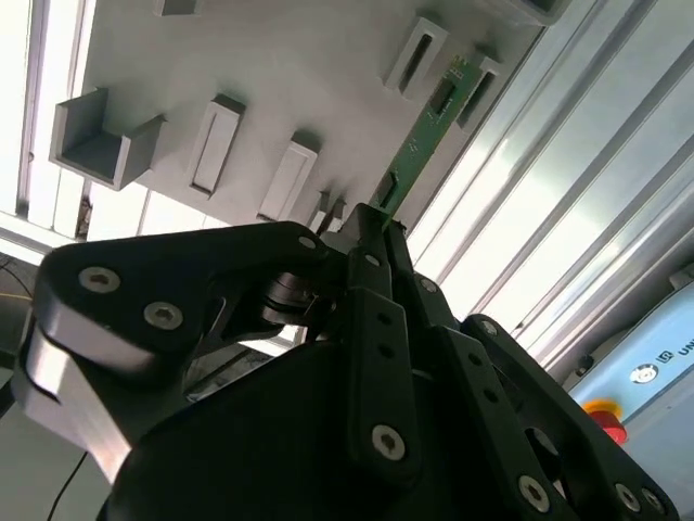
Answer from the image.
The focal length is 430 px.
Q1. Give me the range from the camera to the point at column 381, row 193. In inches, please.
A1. Roughly 6.7 in

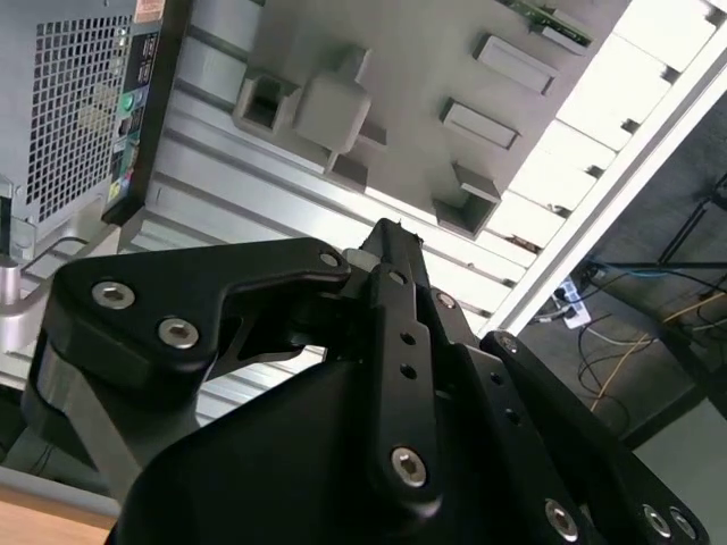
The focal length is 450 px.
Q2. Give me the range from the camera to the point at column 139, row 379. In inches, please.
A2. Roughly 2.7 in

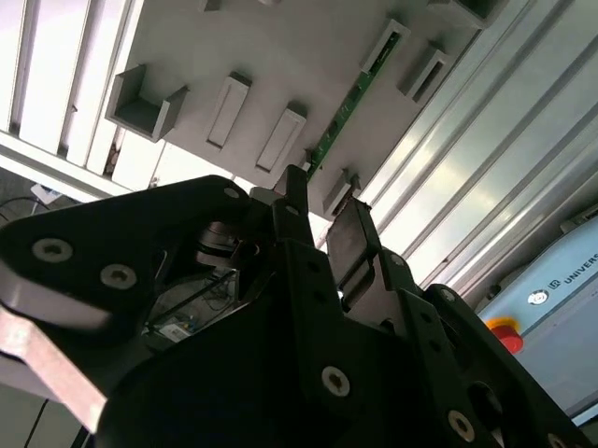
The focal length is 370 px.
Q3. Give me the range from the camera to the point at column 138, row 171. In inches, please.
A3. Roughly 12.7 in

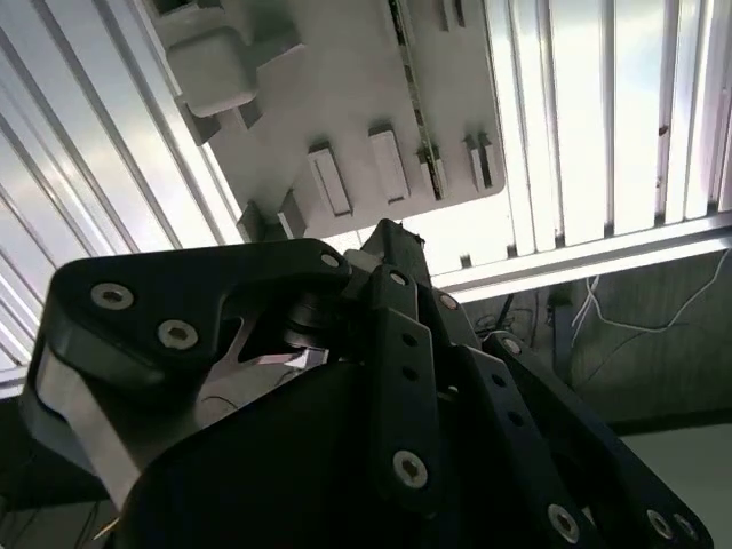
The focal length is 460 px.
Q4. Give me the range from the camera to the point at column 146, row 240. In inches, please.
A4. Roughly 15.4 in

